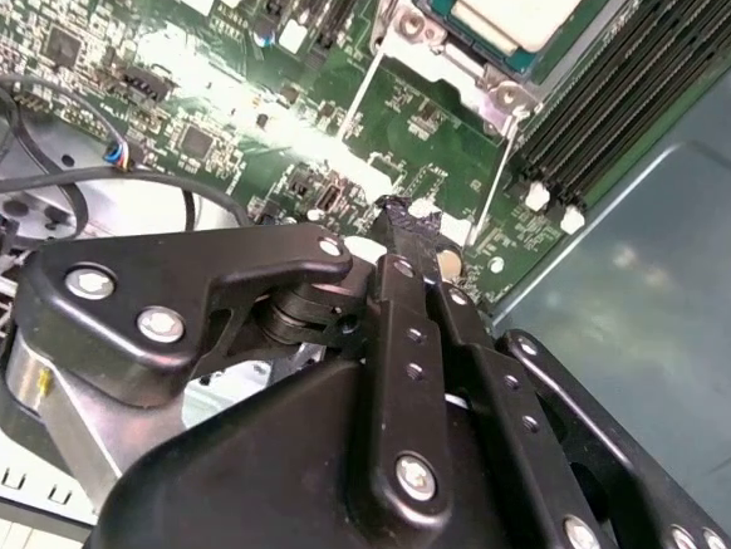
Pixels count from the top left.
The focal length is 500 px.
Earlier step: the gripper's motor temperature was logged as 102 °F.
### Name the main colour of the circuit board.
Green

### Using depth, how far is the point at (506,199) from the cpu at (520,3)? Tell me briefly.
My estimate is 3.2 inches.

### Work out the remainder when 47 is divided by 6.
The remainder is 5.

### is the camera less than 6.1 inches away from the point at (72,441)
yes

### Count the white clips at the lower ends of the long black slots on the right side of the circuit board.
There are two white clips.

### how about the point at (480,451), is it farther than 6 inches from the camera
no

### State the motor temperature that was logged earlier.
The logged motor temperature was 102 °F.

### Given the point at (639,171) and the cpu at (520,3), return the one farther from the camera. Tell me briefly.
The point at (639,171) is the more distant one.

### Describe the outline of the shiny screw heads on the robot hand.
Round

